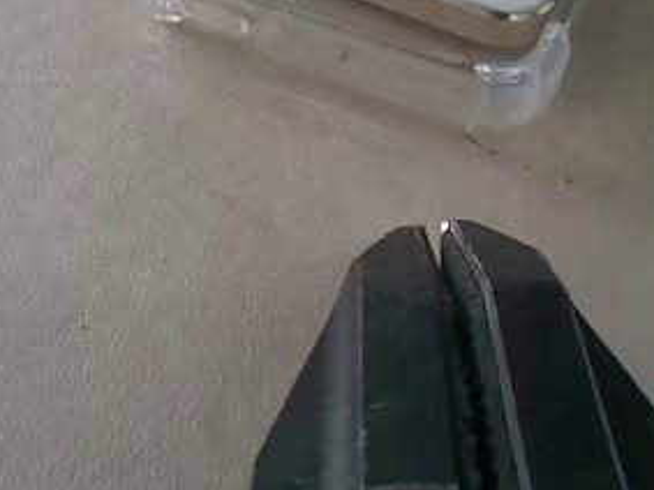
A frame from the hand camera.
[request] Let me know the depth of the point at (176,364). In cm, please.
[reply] I'd estimate 11.2 centimetres.
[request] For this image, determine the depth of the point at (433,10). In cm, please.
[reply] About 11.8 centimetres.
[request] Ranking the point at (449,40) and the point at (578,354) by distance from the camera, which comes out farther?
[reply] The farther one is the point at (449,40).
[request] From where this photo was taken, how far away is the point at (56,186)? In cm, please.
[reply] 11.6 centimetres.
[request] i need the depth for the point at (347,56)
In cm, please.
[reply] 12.3 centimetres, roughly.
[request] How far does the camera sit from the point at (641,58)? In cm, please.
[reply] The point at (641,58) sits about 12.8 centimetres away.
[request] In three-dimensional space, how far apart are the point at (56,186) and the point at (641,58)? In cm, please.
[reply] Roughly 8.2 centimetres.
